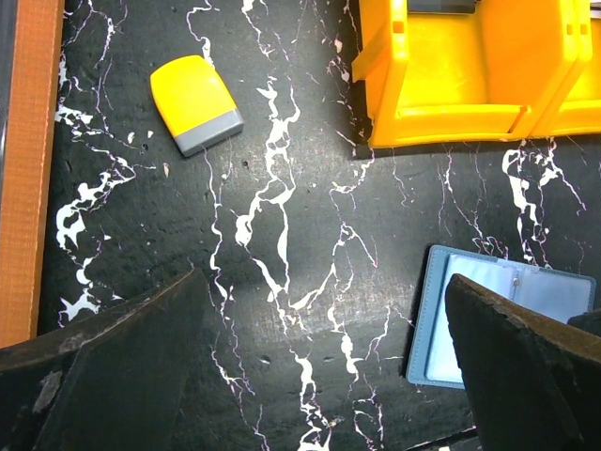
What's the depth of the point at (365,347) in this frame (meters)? That's 0.294 m.
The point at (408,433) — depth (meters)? I'd say 0.301 m.
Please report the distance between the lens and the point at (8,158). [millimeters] The camera is 233 mm from the point at (8,158).
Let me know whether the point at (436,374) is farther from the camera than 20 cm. yes
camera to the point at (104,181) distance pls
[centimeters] About 26.3 cm from the camera.
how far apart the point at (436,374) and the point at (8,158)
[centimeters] approx 30.5 cm
